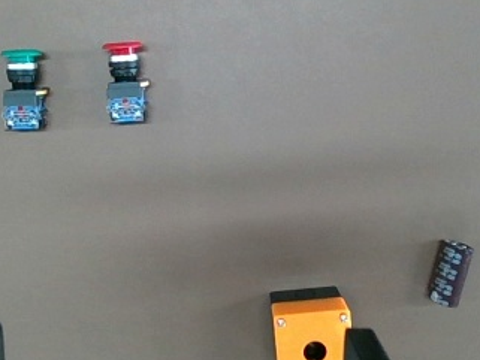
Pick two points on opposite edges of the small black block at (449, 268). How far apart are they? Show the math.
True size ≈ 6.7 cm
Edge pixels: (439, 305), (457, 242)
Size in the image = √((457 − 439)² + (305 − 242)²) = 66 px
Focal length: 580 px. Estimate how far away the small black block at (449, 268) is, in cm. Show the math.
Depth = focal length × true size / size in the image = 580 × 6.7 / 66 = 58.9 cm
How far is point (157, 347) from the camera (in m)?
0.612
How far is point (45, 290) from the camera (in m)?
0.608
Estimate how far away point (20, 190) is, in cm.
59.8
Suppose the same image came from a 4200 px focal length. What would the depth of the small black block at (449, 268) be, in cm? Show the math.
Depth = focal length × true size / size in the image = 4200 × 6.7 / 66 = 426.4 cm
